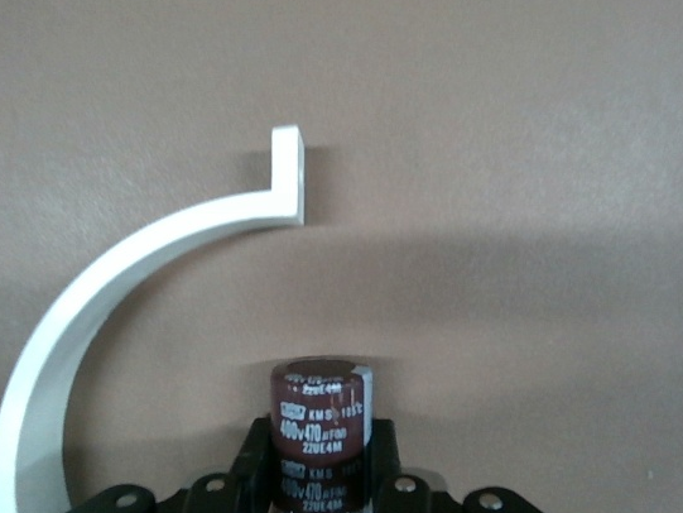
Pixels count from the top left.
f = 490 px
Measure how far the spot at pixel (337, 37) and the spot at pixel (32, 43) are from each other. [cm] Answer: Going straight from the spot at pixel (337, 37) to the spot at pixel (32, 43) covers 9.5 centimetres.
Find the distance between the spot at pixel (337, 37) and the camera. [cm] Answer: The distance between the lens and the spot at pixel (337, 37) is 16.0 centimetres.
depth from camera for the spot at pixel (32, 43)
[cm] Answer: Looking through the camera, the spot at pixel (32, 43) is about 15.6 centimetres away.
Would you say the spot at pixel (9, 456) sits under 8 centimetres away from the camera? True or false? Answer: False
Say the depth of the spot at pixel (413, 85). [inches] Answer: The distance between the lens and the spot at pixel (413, 85) is 6.3 inches.
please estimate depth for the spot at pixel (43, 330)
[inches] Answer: The distance from the camera to the spot at pixel (43, 330) is 5.3 inches.
